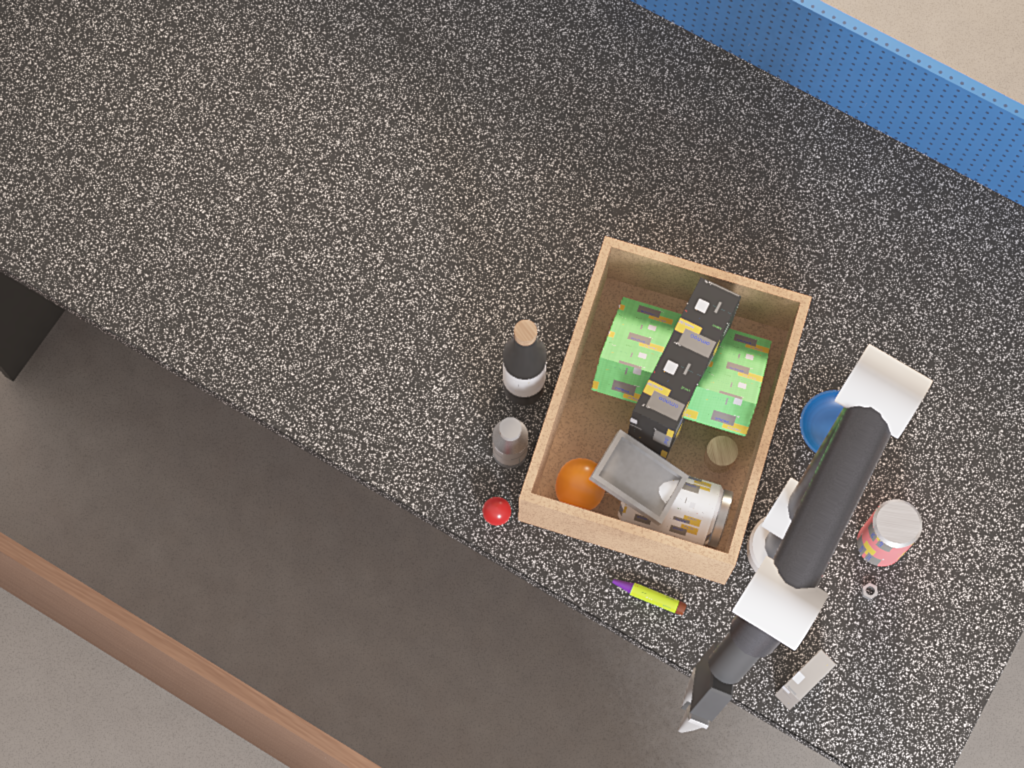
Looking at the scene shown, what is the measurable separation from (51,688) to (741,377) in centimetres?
158.1

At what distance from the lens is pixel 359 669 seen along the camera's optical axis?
3.36m

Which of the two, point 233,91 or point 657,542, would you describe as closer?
point 657,542

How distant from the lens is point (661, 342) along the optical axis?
249.1 centimetres

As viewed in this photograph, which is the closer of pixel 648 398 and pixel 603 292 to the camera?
pixel 648 398

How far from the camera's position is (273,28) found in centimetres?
275.4

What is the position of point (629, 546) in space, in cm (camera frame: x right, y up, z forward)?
(16.1, -22.3, 245.0)

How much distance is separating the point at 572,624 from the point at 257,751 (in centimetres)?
63.1

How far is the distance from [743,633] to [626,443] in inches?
18.82

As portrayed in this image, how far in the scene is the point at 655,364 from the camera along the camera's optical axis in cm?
244.8

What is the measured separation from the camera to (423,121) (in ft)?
8.87

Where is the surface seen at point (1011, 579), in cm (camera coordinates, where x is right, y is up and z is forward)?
(69.4, -27.2, 248.6)

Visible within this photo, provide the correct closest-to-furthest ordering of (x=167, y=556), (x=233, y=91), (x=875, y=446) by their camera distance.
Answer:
(x=875, y=446)
(x=233, y=91)
(x=167, y=556)

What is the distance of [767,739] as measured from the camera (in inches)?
130.65

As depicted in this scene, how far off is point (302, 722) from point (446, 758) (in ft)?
3.81

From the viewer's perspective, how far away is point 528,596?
3401 millimetres

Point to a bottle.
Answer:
(510,443)

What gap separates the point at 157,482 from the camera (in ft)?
11.38
